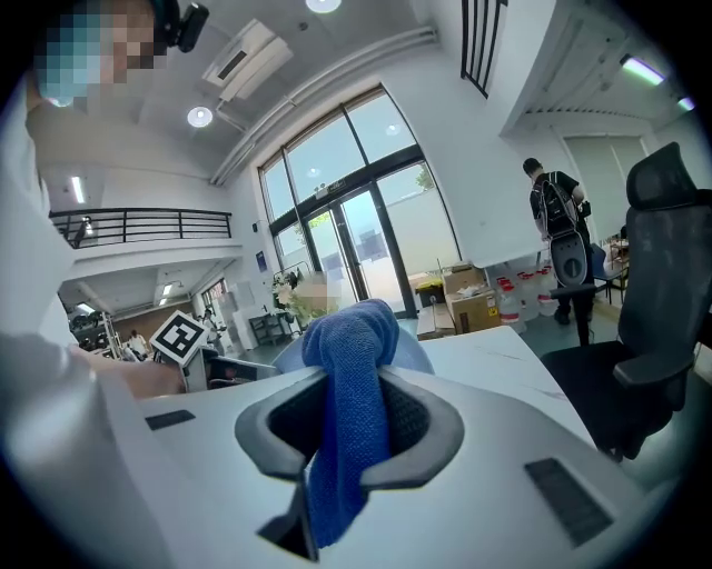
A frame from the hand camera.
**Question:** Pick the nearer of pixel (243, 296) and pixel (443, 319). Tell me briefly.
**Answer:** That's pixel (443, 319).

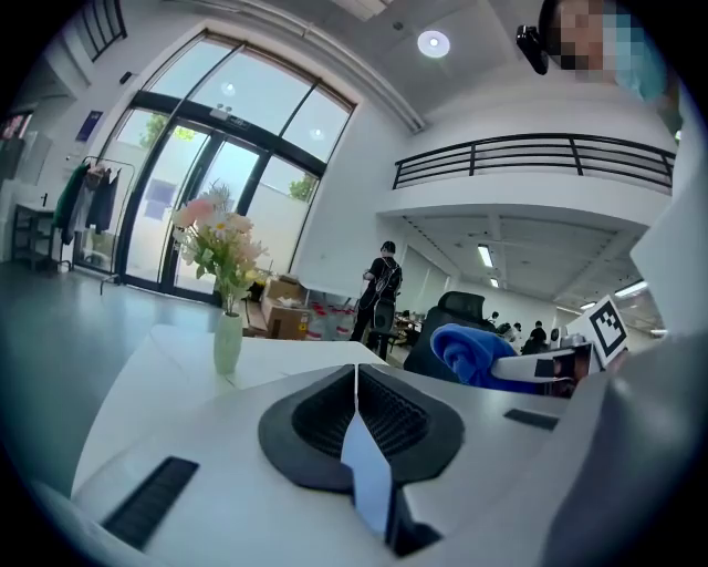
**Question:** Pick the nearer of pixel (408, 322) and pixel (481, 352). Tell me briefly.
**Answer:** That's pixel (481, 352).

